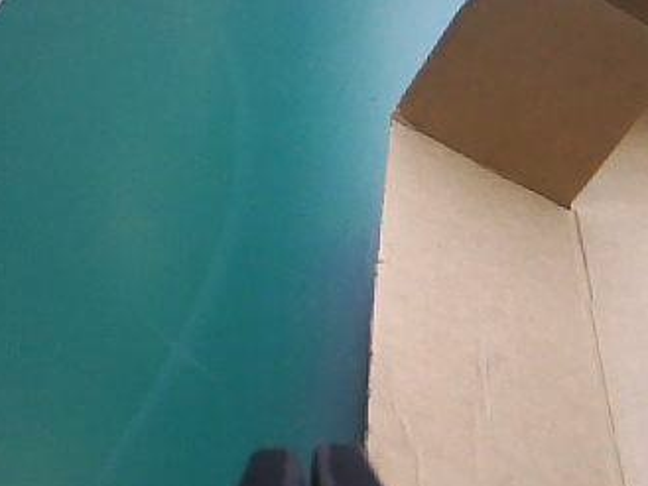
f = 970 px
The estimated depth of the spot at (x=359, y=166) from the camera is 493 millimeters.
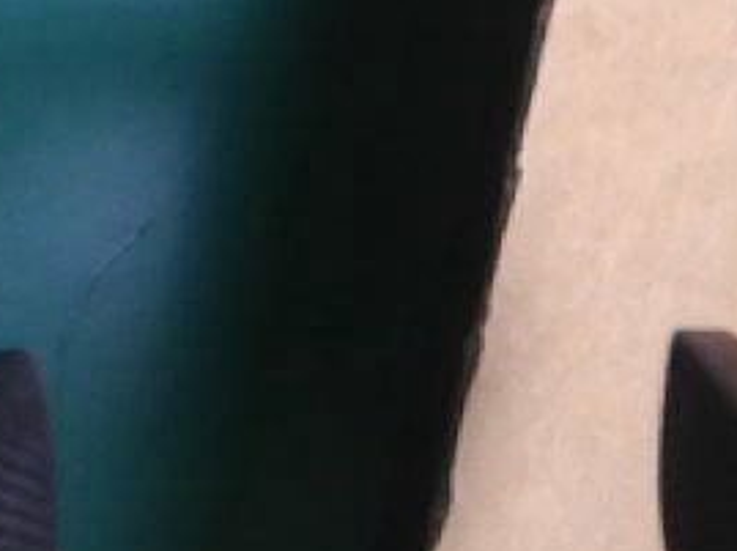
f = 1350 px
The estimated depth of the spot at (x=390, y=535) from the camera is 210 millimeters.
